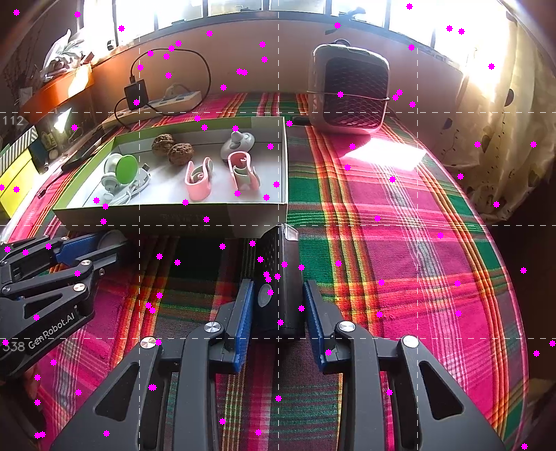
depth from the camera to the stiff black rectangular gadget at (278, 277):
106 mm
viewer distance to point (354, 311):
120 mm
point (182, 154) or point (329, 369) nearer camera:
point (329, 369)
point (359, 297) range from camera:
126 mm
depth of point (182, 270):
136 mm
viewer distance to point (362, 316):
117 mm
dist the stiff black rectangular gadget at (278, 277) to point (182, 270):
73 mm
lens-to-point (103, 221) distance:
139 mm
